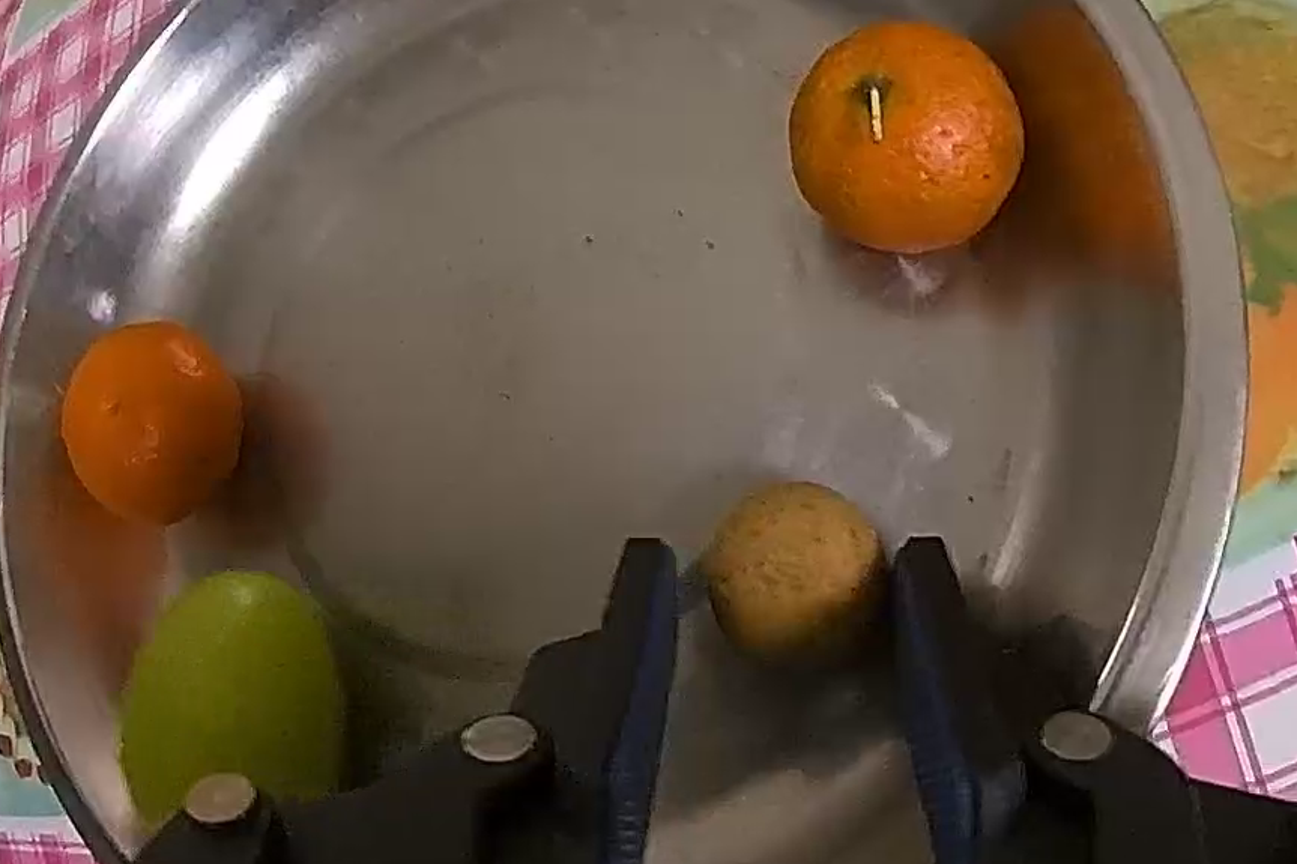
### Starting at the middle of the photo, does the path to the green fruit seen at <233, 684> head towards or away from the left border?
Towards

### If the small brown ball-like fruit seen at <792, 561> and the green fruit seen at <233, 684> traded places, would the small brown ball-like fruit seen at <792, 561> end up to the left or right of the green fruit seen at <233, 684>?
Left

